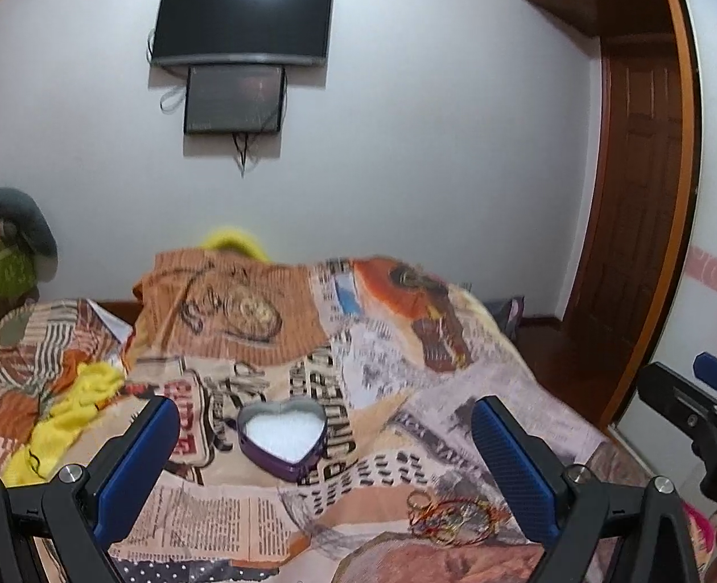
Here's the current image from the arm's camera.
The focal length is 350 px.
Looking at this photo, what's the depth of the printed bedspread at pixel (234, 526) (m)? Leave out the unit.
0.242
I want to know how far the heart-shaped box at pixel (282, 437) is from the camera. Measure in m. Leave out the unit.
0.340
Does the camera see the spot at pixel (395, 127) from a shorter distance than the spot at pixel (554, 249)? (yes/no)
Yes.
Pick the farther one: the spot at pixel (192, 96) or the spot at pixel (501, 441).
spot at pixel (192, 96)
